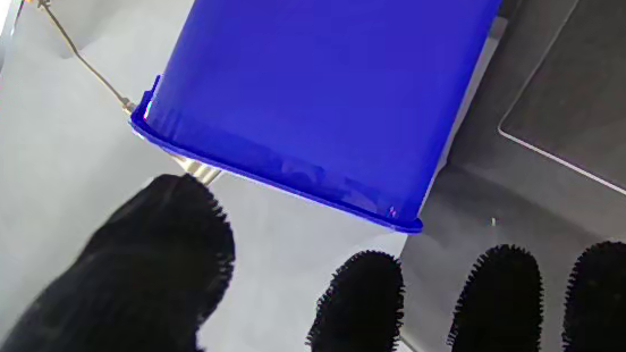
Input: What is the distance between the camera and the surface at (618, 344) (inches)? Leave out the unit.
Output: 4.3
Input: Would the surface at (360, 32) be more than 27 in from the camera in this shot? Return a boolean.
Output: false
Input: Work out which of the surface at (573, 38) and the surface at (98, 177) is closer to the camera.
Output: surface at (573, 38)
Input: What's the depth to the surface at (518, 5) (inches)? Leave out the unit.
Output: 22.1
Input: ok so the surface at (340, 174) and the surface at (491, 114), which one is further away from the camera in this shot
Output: surface at (491, 114)
